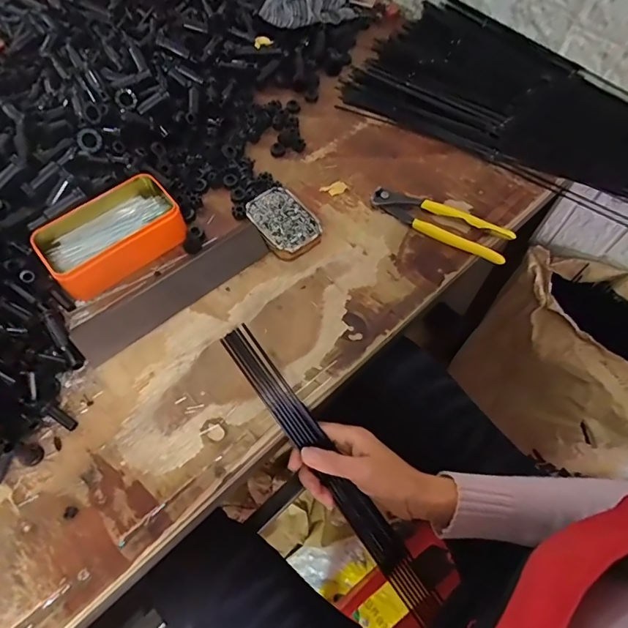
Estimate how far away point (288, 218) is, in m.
0.50
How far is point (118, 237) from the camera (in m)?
0.46
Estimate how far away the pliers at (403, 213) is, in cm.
51.9
